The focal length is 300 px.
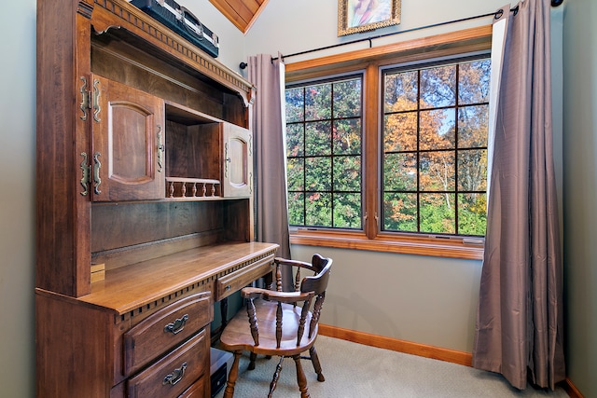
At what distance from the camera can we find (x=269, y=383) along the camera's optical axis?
181 centimetres

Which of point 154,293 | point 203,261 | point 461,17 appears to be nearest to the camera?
point 154,293

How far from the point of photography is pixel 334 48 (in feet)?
7.50

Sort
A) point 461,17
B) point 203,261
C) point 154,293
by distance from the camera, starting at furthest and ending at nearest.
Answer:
point 461,17 > point 203,261 > point 154,293

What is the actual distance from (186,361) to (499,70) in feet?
7.56

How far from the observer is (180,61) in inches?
60.2

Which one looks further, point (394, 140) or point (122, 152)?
point (394, 140)

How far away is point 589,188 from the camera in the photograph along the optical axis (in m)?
1.56

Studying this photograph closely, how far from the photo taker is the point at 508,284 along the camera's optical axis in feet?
5.78

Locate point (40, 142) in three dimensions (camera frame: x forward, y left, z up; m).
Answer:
(1.15, 1.00, 0.22)

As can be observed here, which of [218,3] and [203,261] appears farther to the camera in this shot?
[218,3]

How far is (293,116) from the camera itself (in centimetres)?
259

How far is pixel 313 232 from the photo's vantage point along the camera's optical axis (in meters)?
2.51

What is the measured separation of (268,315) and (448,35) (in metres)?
2.13

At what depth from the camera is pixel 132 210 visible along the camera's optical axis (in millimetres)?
1596

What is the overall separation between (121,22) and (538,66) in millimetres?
2133

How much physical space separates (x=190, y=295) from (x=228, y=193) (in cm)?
70

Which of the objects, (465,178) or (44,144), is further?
(465,178)

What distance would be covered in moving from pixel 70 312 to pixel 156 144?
28.7 inches

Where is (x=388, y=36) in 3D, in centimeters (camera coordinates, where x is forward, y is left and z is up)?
(213, -65, 117)

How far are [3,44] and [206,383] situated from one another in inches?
64.2

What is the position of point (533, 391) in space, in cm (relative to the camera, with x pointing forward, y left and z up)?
(176, -139, -114)

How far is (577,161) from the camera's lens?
1647 millimetres
